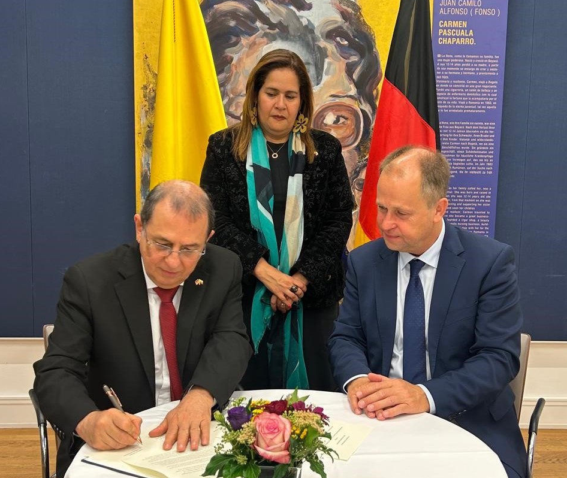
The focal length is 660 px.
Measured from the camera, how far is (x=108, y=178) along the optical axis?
4154mm

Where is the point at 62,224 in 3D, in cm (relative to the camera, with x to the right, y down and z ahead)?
(-139, -9, 418)

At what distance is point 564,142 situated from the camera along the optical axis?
14.0 feet

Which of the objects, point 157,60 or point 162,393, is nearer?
point 162,393

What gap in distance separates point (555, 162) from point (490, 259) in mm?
2230

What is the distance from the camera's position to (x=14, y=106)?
160 inches

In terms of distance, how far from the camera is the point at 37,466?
146 inches

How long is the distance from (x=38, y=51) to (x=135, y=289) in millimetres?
2448

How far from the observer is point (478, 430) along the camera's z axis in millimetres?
2274

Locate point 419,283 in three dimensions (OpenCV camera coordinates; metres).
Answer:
(0.49, 0.16, 2.41)

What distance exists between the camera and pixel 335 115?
4.16 metres

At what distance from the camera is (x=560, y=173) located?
4294 millimetres

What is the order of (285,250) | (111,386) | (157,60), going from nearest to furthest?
(111,386) → (285,250) → (157,60)

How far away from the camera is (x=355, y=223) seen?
4.22 meters

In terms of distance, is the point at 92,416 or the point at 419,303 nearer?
the point at 92,416

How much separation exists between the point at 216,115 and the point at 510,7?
1.97 metres

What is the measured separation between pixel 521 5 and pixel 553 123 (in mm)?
763

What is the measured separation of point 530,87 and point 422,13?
98cm

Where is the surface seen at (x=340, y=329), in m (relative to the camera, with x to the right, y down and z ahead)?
(0.22, 0.35, 2.54)

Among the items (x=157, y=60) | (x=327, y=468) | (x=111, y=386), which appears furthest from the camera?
(x=157, y=60)

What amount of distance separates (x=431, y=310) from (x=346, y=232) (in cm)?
86

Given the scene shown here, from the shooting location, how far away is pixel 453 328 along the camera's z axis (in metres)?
2.35

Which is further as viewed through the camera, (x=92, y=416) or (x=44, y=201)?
(x=44, y=201)
